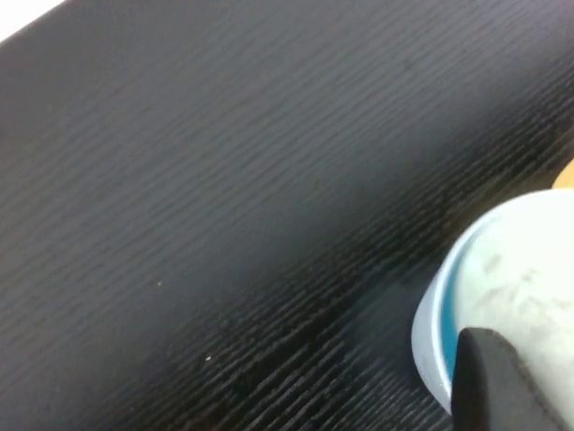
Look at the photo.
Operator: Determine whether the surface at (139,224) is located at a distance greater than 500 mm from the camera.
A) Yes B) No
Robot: B
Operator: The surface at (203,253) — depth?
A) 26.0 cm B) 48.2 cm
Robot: A
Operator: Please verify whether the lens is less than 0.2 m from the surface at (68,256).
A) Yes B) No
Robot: B
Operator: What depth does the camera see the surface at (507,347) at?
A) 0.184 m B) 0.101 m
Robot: B
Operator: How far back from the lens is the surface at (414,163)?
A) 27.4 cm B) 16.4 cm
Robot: A
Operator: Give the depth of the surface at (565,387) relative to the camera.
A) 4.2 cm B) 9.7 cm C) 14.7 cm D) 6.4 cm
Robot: B
